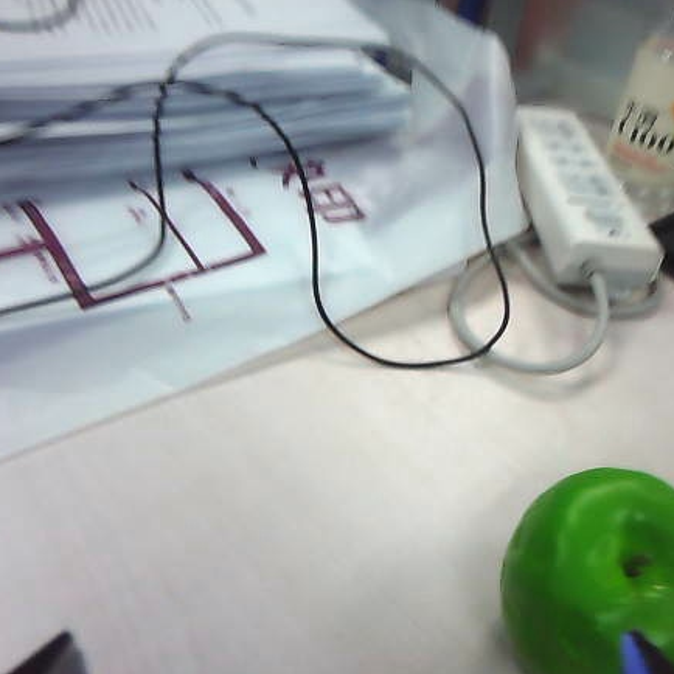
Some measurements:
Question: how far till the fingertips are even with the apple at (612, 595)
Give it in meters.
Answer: 0.085m.

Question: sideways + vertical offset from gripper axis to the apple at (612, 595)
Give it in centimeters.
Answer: Right by 6.6cm and down by 8.9cm.

